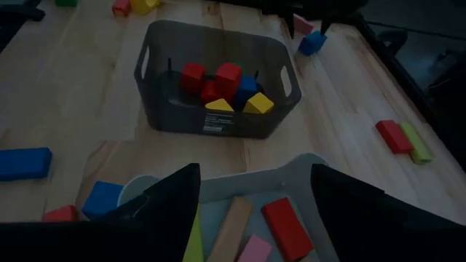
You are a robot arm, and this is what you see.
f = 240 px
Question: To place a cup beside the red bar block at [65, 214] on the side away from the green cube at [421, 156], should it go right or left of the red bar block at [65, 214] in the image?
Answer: left

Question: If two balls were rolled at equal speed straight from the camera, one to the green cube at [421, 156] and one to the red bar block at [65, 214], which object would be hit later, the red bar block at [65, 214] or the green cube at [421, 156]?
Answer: the green cube

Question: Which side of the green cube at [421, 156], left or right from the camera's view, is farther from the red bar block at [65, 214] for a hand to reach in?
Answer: right

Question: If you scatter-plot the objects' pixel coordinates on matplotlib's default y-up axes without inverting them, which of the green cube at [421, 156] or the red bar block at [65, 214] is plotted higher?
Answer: the red bar block

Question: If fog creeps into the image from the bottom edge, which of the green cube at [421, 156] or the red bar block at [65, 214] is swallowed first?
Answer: the red bar block

